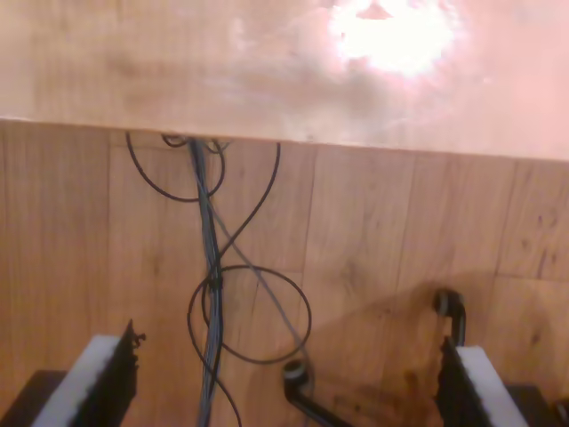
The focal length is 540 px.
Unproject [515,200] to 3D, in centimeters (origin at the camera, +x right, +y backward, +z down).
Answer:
(43.2, -105.1, -2.2)

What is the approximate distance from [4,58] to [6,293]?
90.6cm

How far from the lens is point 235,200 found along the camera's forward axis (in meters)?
1.034

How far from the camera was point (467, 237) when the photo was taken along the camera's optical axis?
1.070m

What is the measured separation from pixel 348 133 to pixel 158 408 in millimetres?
1008

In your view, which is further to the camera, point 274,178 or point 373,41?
point 274,178

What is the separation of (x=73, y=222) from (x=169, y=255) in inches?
7.28

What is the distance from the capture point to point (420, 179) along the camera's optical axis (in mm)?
1040

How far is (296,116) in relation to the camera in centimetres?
28.2

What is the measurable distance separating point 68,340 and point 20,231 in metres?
0.237

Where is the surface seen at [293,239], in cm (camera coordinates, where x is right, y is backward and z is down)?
(0.5, -106.3, 5.5)

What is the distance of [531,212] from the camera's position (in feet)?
3.463

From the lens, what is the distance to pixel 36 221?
100.9 centimetres

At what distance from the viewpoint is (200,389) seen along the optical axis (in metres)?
1.129

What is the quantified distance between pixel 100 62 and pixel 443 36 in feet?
0.562

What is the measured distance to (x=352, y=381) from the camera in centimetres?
114.0

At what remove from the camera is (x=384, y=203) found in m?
1.050

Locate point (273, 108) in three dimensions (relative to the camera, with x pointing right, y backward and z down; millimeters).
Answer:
(-9, -280, -53)

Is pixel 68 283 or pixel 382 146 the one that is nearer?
pixel 382 146

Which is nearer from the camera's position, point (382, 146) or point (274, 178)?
point (382, 146)

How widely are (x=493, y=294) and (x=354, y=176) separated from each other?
37.4cm
